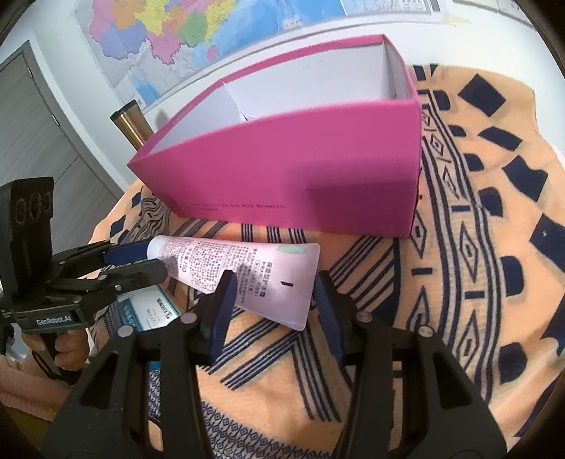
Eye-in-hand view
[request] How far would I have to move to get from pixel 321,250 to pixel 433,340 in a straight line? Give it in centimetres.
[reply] 11.6
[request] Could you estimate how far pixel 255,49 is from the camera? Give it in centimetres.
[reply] 29.2
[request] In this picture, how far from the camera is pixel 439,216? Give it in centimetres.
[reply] 13.9
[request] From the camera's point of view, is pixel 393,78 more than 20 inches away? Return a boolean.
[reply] false
